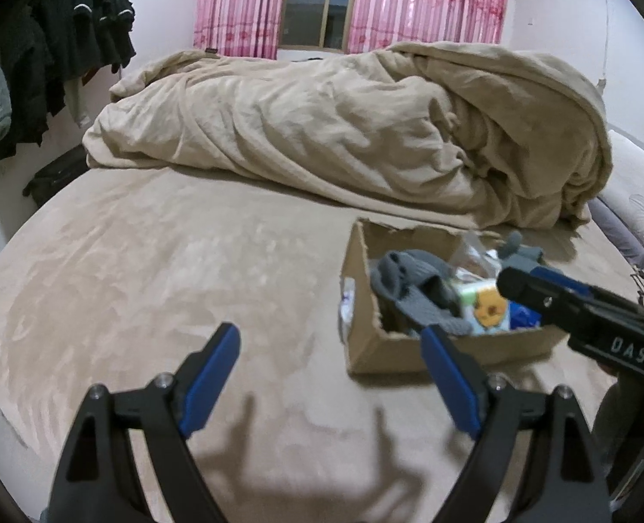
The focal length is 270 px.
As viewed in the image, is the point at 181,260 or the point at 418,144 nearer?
the point at 181,260

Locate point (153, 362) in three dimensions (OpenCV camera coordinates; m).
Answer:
(-0.138, 0.082, 0.173)

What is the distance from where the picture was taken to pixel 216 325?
0.21 meters

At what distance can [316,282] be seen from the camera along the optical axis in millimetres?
262

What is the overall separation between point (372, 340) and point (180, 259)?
0.22 metres

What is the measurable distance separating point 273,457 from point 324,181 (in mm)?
350

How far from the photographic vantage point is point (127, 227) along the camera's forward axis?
0.29 metres

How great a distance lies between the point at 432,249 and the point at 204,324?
231 mm

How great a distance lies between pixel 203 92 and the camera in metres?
0.37

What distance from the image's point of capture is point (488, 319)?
0.18 meters

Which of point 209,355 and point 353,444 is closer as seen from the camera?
point 209,355

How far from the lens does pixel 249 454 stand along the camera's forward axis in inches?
5.45

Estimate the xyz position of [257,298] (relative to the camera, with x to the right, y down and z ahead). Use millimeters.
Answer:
(-60, 34, 237)

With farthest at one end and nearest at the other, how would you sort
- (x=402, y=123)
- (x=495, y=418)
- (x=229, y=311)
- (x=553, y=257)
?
(x=553, y=257) → (x=402, y=123) → (x=229, y=311) → (x=495, y=418)

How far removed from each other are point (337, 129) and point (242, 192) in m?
0.17

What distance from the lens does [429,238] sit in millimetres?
250

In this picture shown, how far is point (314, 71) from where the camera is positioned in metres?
0.48

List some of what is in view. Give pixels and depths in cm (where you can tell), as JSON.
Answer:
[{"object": "orange cartoon", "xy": [487, 309], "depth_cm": 18.0}, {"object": "crumpled beige duvet", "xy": [352, 126], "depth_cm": 34.3}, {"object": "torn cardboard box", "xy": [416, 350]}]
